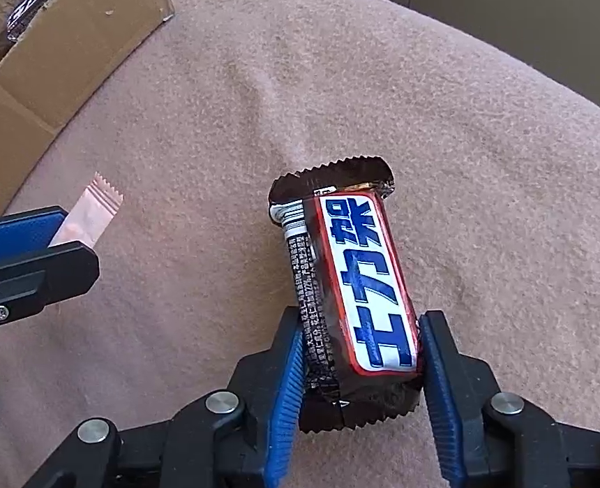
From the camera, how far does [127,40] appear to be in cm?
20.4

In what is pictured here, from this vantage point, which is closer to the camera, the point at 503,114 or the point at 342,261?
the point at 342,261

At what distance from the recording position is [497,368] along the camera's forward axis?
117 mm

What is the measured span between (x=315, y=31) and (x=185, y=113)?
0.069m

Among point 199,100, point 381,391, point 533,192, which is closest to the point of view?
point 381,391

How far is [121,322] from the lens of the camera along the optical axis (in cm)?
15.9

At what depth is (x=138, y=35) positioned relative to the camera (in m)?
0.207

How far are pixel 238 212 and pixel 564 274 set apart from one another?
116 mm

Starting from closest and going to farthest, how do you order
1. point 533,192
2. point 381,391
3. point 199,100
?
point 381,391 → point 533,192 → point 199,100

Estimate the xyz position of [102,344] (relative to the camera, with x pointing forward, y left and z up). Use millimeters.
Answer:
(158, 81, -41)

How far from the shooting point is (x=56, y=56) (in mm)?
174

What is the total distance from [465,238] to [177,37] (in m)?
0.178

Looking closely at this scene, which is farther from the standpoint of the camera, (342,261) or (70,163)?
(70,163)

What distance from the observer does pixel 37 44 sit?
161mm

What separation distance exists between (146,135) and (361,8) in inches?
4.54

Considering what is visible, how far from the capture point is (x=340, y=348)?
0.334 feet

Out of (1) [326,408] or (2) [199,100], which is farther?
(2) [199,100]

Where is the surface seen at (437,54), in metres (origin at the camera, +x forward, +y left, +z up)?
(0.158, -0.055, 0.078)

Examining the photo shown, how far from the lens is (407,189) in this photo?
0.471ft

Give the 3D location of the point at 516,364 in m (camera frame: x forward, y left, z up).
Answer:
(0.116, -0.065, -0.038)

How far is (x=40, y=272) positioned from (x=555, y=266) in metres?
0.167

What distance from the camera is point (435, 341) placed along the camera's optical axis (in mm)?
99

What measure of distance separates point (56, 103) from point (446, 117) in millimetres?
191
